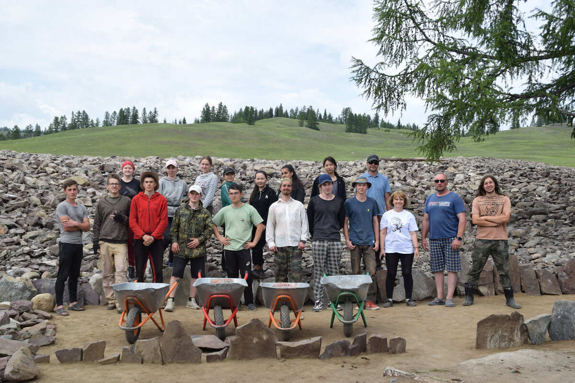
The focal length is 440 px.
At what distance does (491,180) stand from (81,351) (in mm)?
5726

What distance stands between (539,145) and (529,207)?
43.0 meters

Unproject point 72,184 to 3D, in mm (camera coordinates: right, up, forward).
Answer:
(-3107, 100, 6387)

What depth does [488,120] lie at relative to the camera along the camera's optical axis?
36.3ft

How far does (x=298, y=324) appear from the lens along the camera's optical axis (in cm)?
566

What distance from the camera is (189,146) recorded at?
38938mm

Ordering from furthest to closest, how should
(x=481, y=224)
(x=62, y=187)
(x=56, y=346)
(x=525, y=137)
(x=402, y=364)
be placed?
(x=525, y=137) > (x=62, y=187) > (x=481, y=224) > (x=56, y=346) > (x=402, y=364)

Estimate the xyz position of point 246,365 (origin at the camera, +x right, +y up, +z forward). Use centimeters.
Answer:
(-39, -167, 425)

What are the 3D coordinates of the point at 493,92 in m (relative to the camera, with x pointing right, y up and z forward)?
(4.90, 2.35, 10.53)

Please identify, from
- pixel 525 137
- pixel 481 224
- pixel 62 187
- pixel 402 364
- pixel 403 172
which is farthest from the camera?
pixel 525 137

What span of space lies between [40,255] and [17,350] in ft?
15.8

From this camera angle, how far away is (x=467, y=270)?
24.8 feet

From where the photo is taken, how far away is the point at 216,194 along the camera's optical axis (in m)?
12.3

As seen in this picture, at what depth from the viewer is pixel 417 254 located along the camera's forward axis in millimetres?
6977

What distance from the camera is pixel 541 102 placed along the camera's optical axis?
11.6m

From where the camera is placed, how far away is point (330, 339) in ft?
17.1

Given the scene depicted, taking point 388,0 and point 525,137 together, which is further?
point 525,137

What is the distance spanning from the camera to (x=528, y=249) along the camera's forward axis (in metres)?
9.66

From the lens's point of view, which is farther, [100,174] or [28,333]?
[100,174]

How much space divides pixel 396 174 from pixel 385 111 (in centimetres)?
226

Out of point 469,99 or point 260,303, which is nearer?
point 260,303

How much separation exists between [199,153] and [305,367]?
1194 inches

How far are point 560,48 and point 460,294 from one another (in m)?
7.68
